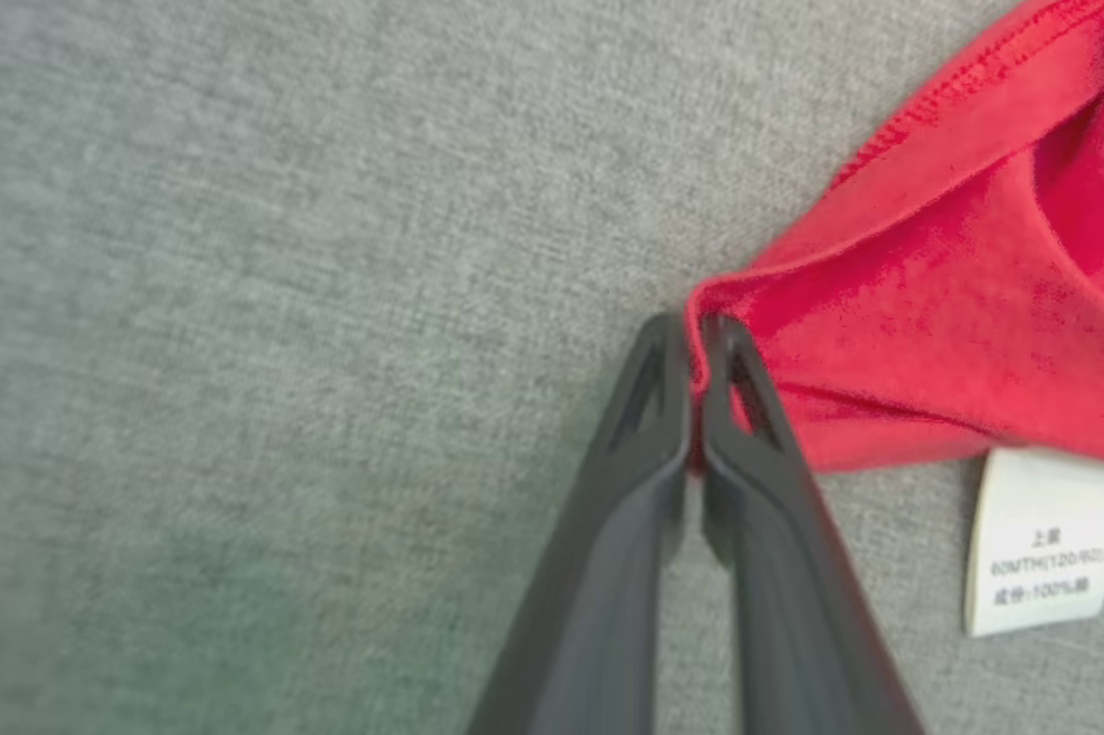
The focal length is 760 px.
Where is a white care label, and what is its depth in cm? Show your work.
Location: (1041, 541)
Edge pixels: (1035, 627), (1043, 450)
Apparent size = sqrt((1043 - 1035)^2 + (627 - 450)^2) = 177 px
Physical size ≈ 2.8 cm
Depth = focal length * physical size / apparent size = 760 * 2.8 / 177 = 12.0 cm
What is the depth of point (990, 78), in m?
0.13
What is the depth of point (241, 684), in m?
0.08
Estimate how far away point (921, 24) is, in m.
0.13
